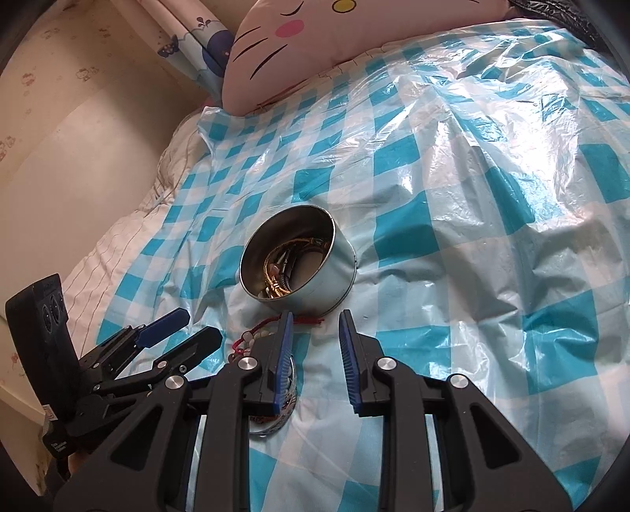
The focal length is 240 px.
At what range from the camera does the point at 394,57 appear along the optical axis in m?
0.435

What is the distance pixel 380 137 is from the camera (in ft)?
0.913

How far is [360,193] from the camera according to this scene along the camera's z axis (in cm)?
24.4

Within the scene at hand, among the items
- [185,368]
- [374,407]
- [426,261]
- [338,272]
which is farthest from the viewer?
[338,272]

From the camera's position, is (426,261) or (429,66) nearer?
(426,261)

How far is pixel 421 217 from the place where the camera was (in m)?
0.175

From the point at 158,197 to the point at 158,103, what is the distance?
1.840ft

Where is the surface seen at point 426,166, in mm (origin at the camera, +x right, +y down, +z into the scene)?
(105, -83, 196)

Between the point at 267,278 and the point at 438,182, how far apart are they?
6.97 inches

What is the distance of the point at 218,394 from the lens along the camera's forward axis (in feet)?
0.198

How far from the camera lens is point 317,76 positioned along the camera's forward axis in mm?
646

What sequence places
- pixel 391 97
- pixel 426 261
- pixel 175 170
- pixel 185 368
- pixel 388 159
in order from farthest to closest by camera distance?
pixel 175 170 → pixel 391 97 → pixel 388 159 → pixel 426 261 → pixel 185 368

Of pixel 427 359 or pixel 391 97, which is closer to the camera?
pixel 427 359

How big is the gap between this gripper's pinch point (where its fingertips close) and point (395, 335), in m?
0.065

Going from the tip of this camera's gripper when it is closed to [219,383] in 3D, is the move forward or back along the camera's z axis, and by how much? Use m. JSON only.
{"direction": "back", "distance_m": 0.064}

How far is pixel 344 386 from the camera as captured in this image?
0.149m

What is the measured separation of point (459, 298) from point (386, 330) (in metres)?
0.057

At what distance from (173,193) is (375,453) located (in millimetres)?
765

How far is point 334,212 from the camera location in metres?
0.255

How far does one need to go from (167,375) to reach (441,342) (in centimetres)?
17.1

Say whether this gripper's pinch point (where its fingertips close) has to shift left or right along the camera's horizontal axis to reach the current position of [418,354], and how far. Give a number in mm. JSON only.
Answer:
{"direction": "right", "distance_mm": 67}

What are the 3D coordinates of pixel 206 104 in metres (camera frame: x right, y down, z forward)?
(-0.441, -0.627, 0.790)

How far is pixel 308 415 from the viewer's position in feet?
0.481

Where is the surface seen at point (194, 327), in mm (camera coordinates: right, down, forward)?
(-153, 93, 277)

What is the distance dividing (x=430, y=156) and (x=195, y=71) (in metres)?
0.968

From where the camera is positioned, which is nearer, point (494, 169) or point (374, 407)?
point (374, 407)

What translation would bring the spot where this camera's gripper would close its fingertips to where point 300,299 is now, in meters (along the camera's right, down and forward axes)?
(-0.010, -0.003, 0.053)
